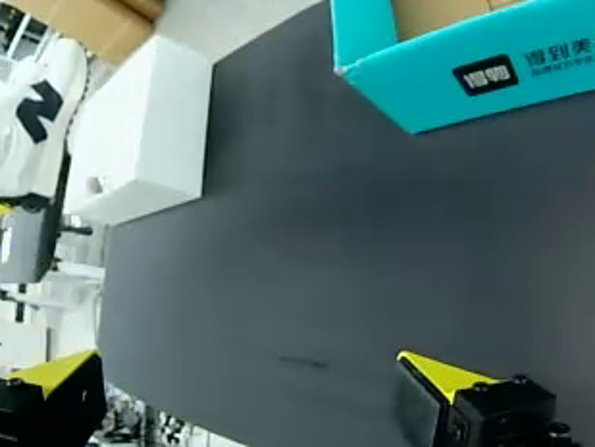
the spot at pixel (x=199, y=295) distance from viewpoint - 672 mm
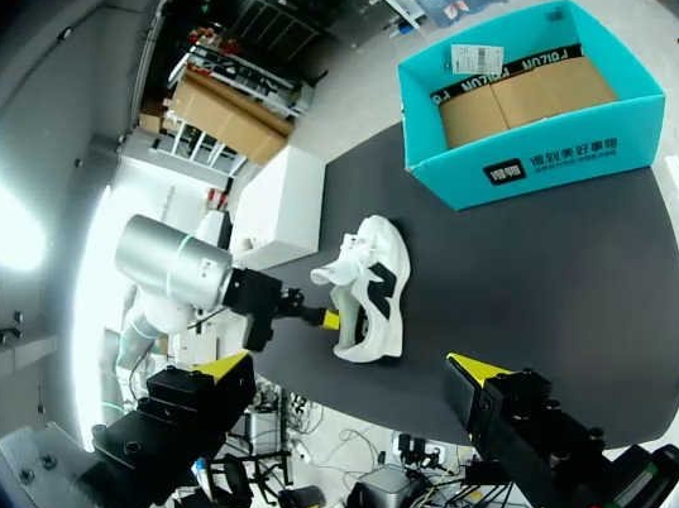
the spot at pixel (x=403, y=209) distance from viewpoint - 548 mm
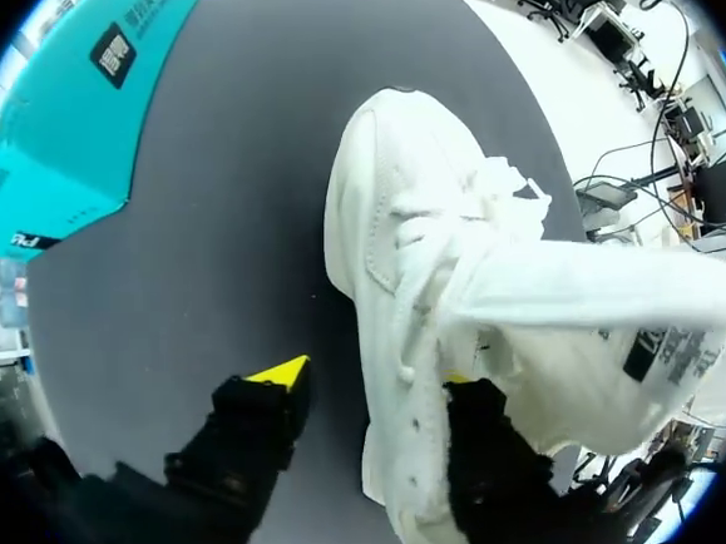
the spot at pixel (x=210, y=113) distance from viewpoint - 163 mm
